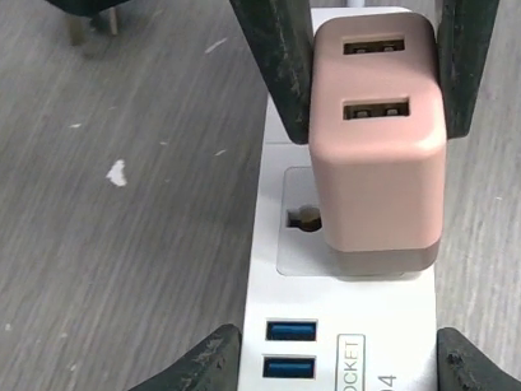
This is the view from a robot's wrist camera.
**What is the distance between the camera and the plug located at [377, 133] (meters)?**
0.099 meters

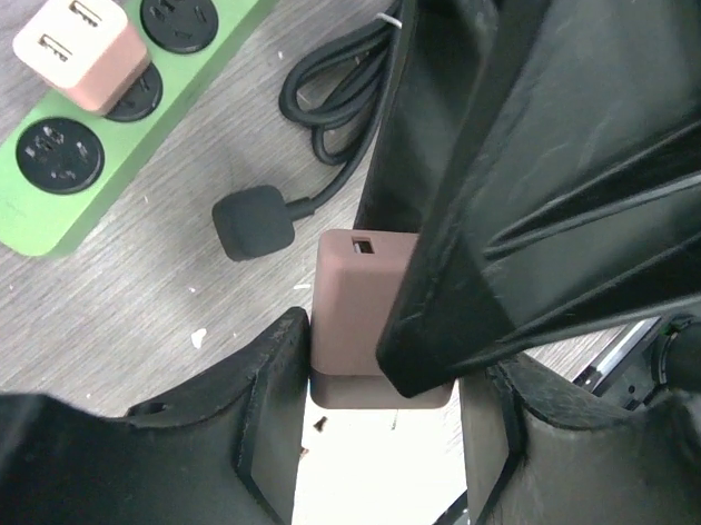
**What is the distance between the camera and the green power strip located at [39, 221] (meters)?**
0.224 meters

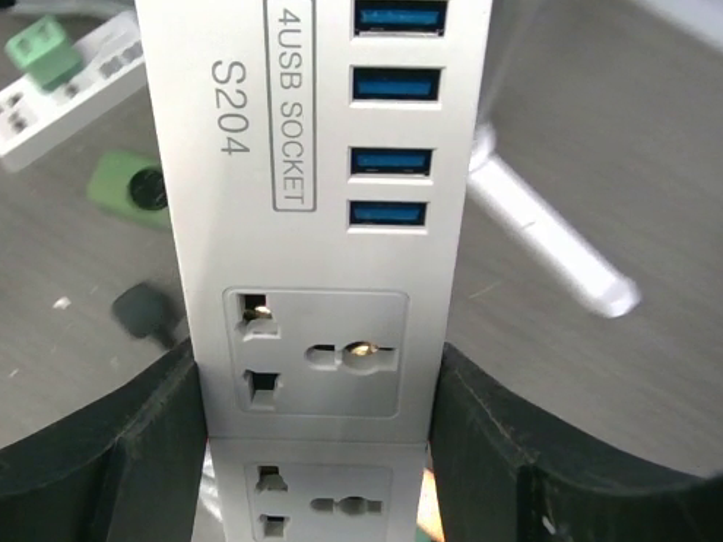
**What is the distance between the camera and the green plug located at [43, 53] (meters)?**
0.462 meters

